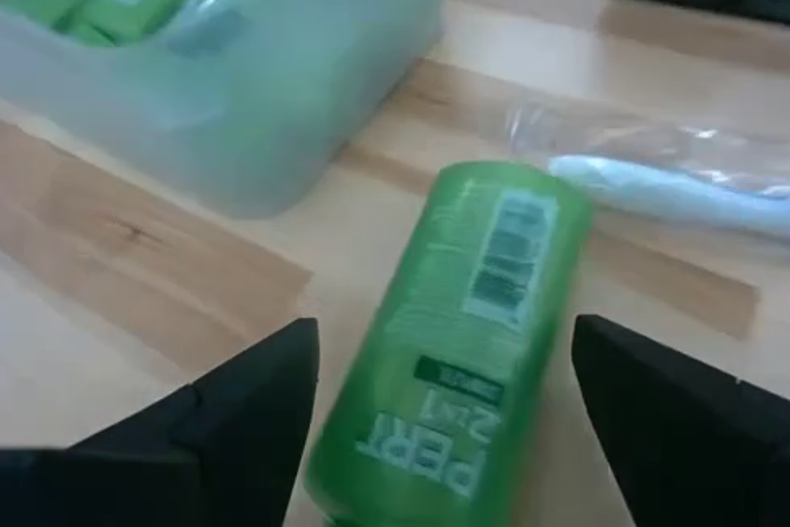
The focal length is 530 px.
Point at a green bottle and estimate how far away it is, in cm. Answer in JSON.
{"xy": [459, 355], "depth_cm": 9.6}
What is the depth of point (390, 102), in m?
0.173
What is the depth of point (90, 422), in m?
0.127
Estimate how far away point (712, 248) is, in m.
0.129
